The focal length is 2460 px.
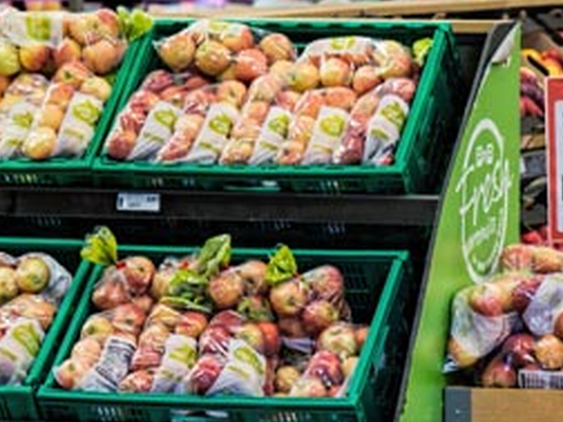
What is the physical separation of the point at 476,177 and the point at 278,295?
540 millimetres

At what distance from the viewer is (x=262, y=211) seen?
4.63m

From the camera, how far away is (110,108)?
4.81 metres

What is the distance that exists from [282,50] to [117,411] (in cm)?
89

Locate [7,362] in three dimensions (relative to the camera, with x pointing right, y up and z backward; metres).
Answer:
(-0.50, -0.28, -4.52)

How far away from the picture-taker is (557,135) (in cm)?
477

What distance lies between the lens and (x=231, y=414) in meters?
4.39

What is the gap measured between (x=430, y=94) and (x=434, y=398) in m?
0.58

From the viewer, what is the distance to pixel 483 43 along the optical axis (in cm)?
487

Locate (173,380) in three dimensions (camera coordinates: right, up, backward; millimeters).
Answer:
(-193, -303, -4429)

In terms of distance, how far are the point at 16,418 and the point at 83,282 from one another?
0.29 metres

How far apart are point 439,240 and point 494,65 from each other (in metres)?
0.46

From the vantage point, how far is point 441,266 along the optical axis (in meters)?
4.58

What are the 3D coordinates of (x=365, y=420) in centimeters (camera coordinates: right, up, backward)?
(15, -37, -435)

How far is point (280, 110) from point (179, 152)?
0.21 m

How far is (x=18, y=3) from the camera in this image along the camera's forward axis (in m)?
14.2

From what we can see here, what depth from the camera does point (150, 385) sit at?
4.43 metres

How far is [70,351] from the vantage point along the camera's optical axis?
15.0ft
